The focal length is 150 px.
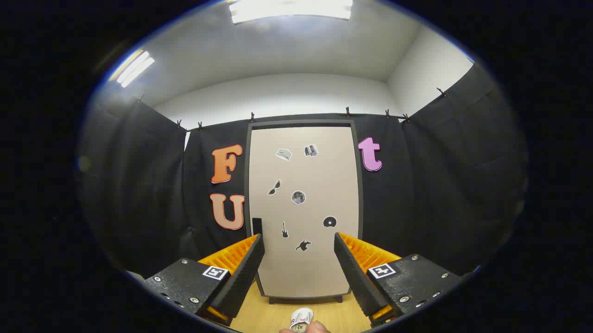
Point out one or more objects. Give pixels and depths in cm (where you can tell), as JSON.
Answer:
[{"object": "ceiling light", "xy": [290, 9]}, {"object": "small dark handle", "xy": [257, 226], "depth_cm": 41.3}, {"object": "light wooden floor", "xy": [264, 316]}]

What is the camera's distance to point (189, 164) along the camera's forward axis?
1026 mm

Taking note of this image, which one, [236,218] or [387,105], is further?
[387,105]

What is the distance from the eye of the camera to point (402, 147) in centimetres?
106.7

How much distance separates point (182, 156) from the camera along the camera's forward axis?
102.9 cm

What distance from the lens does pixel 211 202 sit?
0.976 meters

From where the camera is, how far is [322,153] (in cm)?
46.2

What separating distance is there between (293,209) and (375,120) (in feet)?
3.983

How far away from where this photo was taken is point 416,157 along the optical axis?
93.8 centimetres

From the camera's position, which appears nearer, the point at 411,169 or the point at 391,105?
the point at 411,169

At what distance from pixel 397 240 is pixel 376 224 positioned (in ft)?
0.953

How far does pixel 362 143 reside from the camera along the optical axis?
1.152 metres

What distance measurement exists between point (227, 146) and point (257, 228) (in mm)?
903

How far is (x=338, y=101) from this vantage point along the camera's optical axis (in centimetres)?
161.2

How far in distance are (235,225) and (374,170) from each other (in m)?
1.145

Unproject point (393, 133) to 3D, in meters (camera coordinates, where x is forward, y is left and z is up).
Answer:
(1.129, -0.825, 0.401)

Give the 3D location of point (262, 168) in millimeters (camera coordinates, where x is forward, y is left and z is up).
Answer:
(451, 115, 14)

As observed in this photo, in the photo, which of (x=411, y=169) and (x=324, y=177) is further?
(x=411, y=169)
